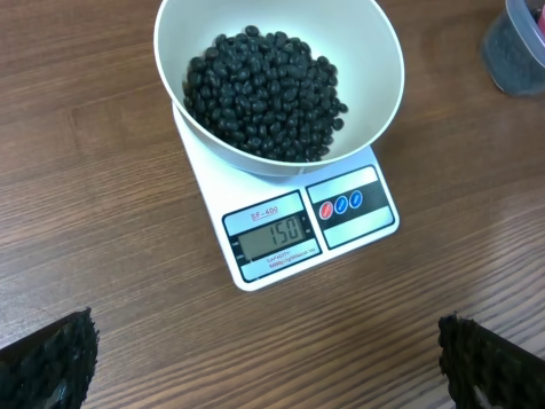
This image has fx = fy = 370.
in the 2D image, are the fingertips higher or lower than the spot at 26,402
higher

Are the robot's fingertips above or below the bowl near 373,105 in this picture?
below

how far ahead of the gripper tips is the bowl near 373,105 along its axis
approximately 21.0 centimeters

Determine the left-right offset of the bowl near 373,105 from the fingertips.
right by 7.2 centimeters

